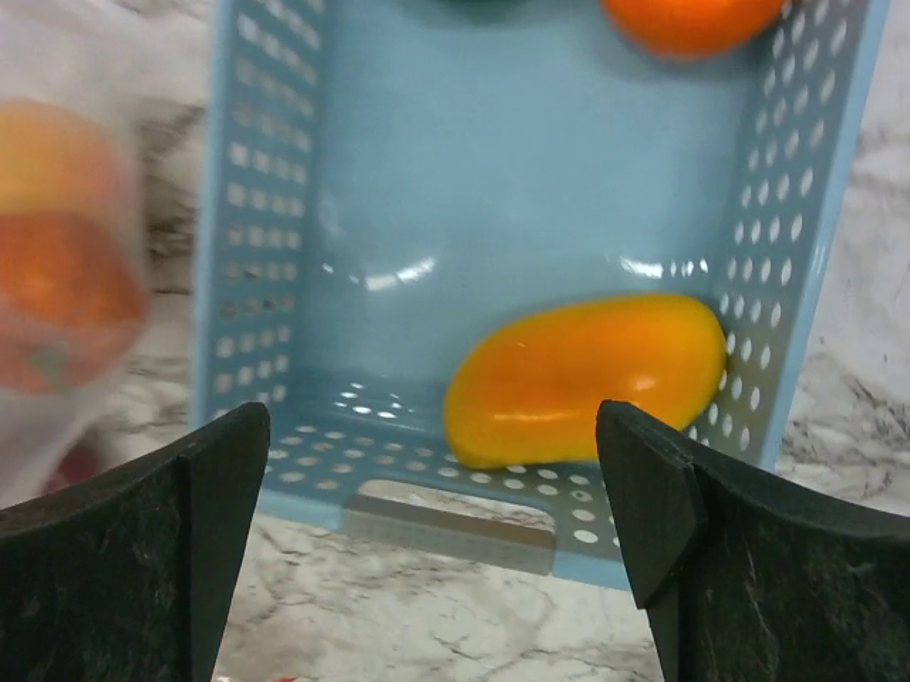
Are the gripper fingertips closer than 170 millimetres to the yellow-orange leafed fruit at [529, 390]? Reply YES or NO. YES.
Is the light blue basket at [437, 171] within a radius of 100 millimetres around the gripper fingertips? Reply YES or NO. NO.
